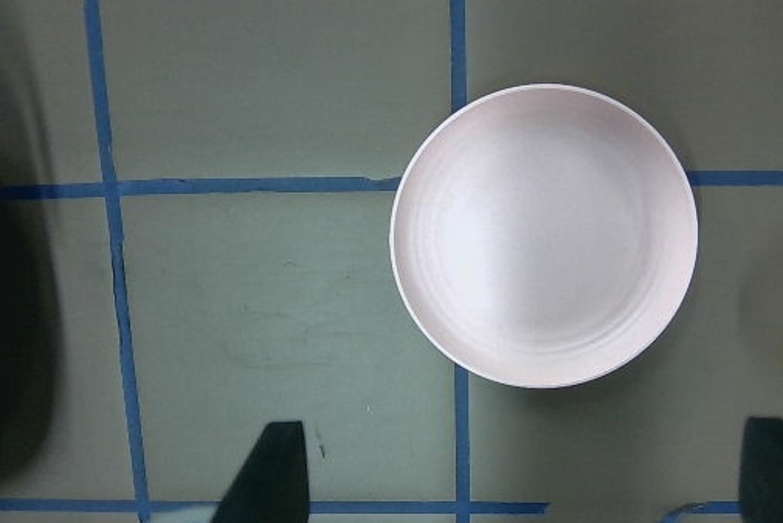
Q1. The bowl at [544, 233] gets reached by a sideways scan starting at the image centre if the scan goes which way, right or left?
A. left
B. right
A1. B.

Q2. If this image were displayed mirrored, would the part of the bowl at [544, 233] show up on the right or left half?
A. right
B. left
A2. B.

